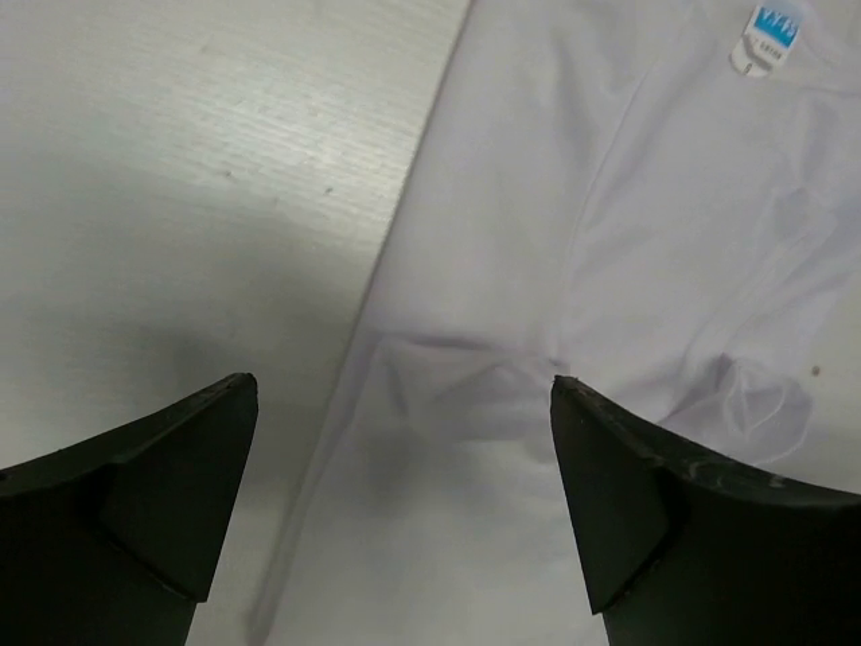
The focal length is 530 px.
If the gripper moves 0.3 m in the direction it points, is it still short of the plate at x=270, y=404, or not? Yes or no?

I can't answer that: there isn't a plate in the photo.

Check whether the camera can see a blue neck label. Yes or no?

yes

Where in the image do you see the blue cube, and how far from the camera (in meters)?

I can't spot any blue cube.

